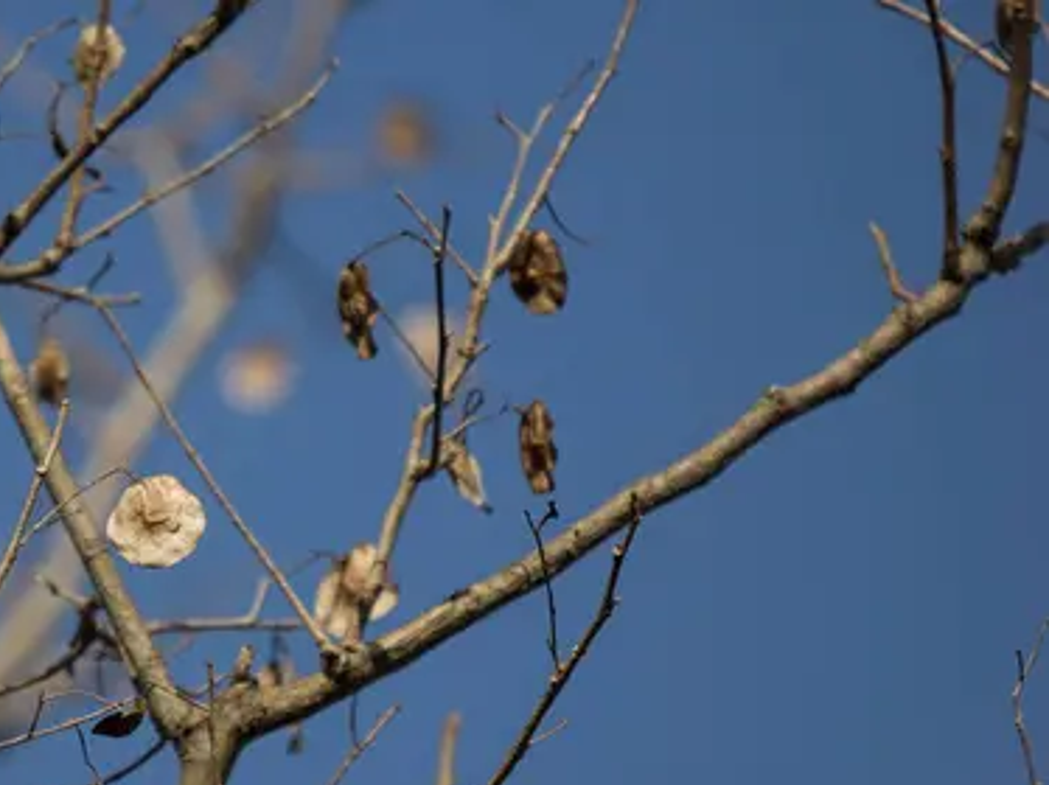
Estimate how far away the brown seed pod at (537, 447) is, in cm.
777.7
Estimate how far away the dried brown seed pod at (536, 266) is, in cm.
780.0
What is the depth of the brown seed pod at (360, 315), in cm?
780.1
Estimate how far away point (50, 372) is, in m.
7.950
